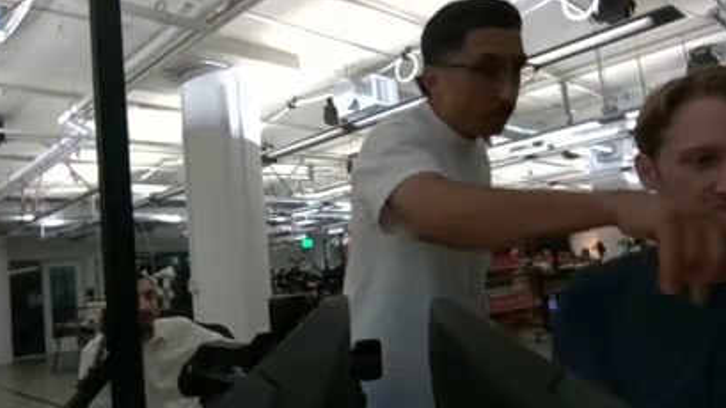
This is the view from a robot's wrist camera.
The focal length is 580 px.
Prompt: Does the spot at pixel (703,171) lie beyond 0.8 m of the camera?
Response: no

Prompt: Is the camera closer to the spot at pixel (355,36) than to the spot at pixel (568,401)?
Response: no

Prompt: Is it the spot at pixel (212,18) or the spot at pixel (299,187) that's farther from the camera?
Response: the spot at pixel (299,187)

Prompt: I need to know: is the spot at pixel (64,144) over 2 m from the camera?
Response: yes

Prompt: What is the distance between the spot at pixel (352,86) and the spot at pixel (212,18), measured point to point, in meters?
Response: 1.65 m

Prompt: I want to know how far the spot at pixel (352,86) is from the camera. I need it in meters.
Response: 4.55 m

